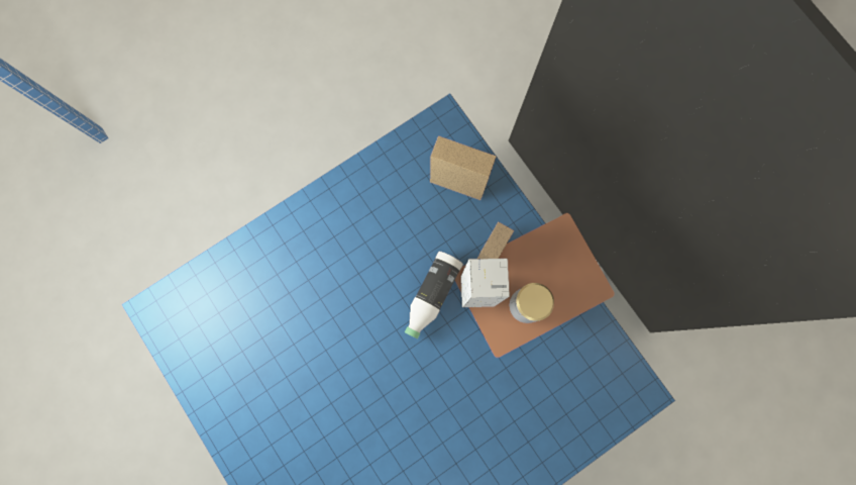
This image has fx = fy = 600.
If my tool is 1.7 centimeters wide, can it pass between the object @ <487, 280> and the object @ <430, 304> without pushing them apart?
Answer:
nope
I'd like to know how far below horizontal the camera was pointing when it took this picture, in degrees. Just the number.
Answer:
80
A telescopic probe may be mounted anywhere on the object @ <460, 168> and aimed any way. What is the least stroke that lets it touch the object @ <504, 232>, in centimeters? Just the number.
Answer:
7.6
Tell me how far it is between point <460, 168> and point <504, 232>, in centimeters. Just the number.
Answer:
15.7
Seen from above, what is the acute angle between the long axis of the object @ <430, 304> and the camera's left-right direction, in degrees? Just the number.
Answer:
63
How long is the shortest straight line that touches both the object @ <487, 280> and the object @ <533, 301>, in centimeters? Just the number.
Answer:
3.3
